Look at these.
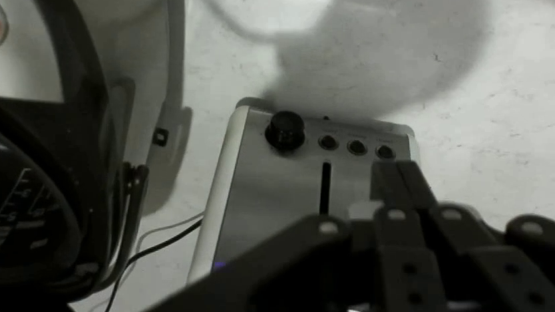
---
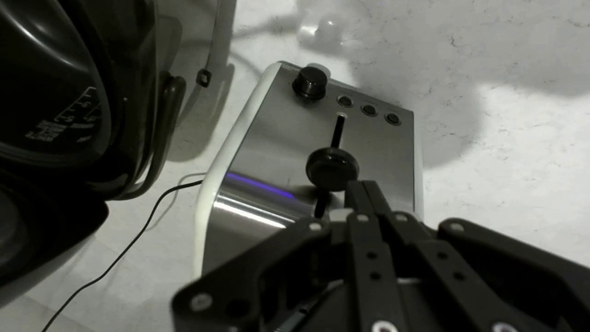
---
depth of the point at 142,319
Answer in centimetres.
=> 82.9 centimetres
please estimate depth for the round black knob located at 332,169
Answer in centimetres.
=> 20.2 centimetres
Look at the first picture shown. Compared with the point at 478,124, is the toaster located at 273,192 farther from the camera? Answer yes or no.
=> no
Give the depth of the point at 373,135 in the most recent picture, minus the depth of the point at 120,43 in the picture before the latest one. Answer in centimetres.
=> 4.3 centimetres
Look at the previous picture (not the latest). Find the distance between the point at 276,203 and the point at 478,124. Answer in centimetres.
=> 19.2 centimetres
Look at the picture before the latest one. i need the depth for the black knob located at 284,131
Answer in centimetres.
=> 34.7 centimetres
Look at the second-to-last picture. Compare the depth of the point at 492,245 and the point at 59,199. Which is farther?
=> the point at 59,199
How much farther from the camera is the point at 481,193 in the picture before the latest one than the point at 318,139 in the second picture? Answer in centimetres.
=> 20.4 centimetres
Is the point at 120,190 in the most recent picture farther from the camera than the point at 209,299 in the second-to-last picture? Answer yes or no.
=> yes
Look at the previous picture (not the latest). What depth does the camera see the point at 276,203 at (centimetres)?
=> 32.6 centimetres
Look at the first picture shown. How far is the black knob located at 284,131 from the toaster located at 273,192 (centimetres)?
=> 4.6 centimetres
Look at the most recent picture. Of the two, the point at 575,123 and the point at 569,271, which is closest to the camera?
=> the point at 569,271
